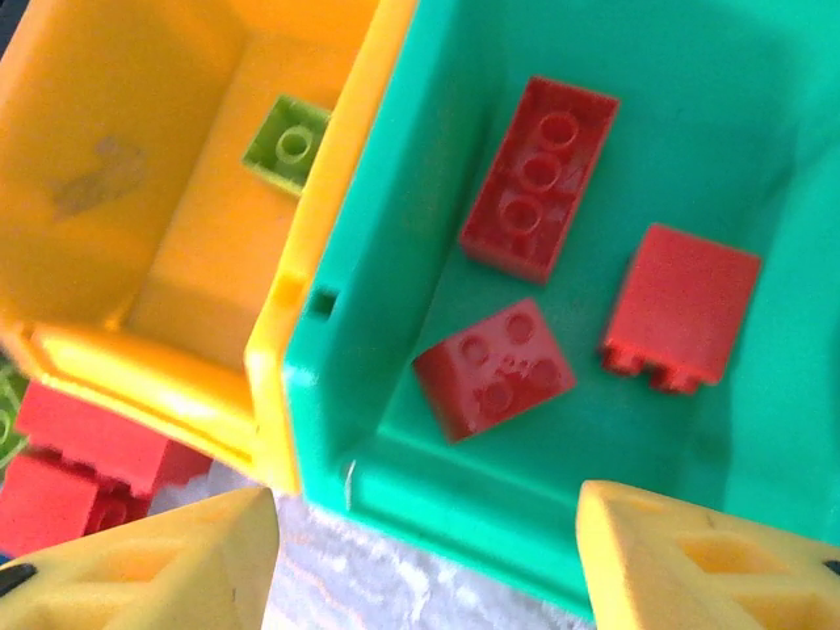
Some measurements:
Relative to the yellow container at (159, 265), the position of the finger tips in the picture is lower.
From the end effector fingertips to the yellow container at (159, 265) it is 0.175 meters.
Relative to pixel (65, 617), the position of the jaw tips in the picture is higher.
